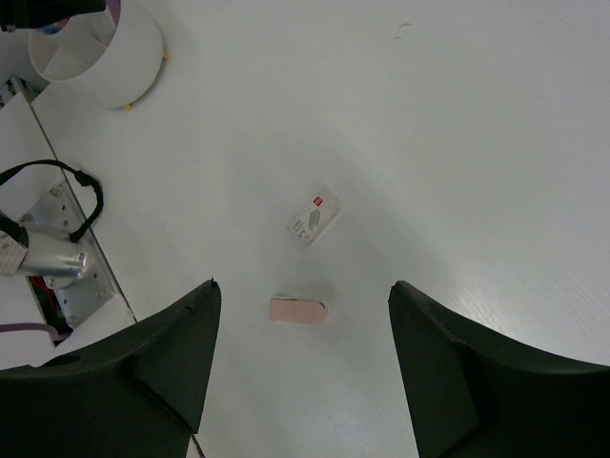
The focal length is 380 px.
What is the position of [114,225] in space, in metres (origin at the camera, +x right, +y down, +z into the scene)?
(-0.269, -0.011, 0.510)

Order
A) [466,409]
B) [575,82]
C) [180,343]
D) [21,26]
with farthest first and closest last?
[575,82] → [21,26] → [180,343] → [466,409]

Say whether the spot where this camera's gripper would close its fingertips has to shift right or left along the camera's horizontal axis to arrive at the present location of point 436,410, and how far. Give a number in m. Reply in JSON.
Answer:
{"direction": "right", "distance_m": 0.035}

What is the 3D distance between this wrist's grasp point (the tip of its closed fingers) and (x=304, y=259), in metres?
0.271

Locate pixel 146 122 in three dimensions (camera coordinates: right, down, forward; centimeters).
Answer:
(-23.1, -15.5, 52.0)

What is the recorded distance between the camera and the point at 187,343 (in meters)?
0.107

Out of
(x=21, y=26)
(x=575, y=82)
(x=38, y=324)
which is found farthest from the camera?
(x=38, y=324)

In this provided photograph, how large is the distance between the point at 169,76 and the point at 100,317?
0.339 m

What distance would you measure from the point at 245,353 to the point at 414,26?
418 millimetres

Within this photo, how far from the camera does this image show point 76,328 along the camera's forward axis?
1.637ft

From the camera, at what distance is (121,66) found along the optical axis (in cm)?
46.9

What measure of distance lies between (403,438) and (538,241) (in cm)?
22.9

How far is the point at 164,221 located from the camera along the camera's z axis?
48.5 cm

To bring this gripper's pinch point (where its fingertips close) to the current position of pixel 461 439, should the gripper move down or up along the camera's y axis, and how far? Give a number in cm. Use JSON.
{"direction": "down", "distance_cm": 2.3}

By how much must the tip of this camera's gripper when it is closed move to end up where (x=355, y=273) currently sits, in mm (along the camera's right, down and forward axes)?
(50, 21, 251)

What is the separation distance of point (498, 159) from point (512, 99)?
65 millimetres

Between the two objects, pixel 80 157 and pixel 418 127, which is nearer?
pixel 418 127

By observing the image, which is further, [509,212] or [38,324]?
[38,324]

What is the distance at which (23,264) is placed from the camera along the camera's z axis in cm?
43.8

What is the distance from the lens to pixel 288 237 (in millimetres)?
429

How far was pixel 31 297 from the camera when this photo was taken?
0.530 metres

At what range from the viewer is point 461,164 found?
1.260 feet

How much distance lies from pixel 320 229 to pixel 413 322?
0.297 m

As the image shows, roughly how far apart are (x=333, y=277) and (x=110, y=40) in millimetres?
403

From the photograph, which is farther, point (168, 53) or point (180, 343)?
point (168, 53)

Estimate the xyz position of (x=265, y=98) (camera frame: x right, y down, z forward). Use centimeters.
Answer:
(-5.8, -16.8, 46.7)

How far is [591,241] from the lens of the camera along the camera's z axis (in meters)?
0.339
